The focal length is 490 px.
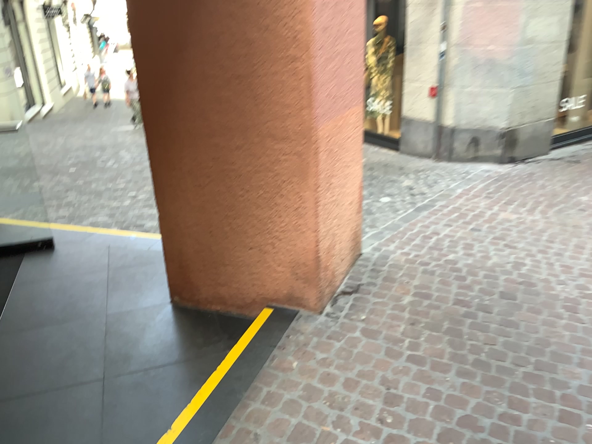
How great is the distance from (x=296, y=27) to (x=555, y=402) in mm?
1942

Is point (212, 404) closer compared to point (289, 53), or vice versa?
point (212, 404)

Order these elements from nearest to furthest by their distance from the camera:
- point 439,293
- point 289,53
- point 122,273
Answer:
1. point 289,53
2. point 439,293
3. point 122,273

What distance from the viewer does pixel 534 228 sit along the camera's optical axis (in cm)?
403

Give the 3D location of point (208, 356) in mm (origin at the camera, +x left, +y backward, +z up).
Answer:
(432, -2578, -698)

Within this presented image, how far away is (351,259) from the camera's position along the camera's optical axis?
336cm

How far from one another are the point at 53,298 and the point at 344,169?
2.06 meters

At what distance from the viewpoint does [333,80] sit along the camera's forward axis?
263 centimetres

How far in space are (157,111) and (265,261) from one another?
97cm

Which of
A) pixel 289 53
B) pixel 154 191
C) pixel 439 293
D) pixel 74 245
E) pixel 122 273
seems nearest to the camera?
pixel 289 53

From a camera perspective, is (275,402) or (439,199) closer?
(275,402)

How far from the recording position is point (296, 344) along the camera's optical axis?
246 cm

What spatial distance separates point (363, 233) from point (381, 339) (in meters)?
1.47

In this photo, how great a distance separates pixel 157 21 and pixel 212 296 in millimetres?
1499

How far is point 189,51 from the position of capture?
2.35 m

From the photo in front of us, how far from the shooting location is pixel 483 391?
2.13 metres

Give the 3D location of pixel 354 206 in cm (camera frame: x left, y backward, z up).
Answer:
(-42, -333, 11)

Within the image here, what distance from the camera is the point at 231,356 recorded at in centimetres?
237

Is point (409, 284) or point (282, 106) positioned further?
point (409, 284)

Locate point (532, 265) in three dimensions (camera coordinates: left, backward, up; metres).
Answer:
(-1.64, -3.37, -0.30)

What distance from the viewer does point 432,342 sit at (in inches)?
98.2

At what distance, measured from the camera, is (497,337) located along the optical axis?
2.53 m

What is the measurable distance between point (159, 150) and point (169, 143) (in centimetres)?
7
